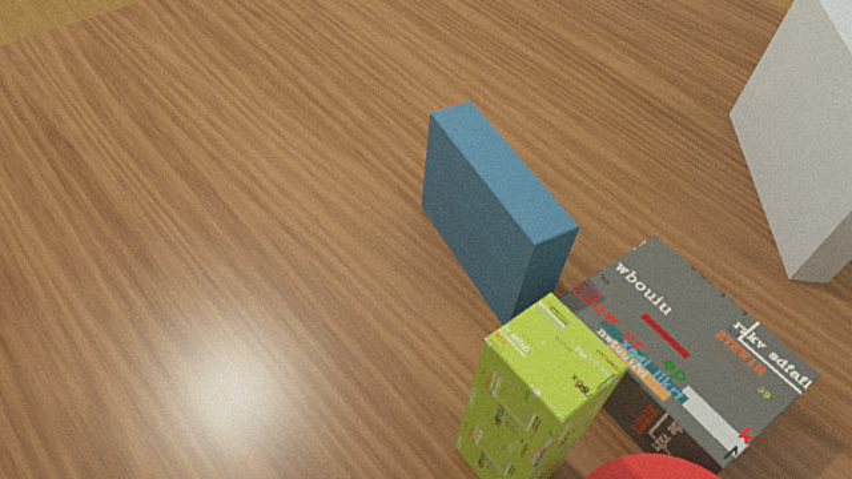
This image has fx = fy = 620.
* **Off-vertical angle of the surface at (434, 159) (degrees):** 0 degrees
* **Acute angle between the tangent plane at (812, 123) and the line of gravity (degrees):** 0 degrees
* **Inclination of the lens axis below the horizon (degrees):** 51 degrees
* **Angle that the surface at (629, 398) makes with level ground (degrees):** 90 degrees
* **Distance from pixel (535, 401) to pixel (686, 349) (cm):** 14cm
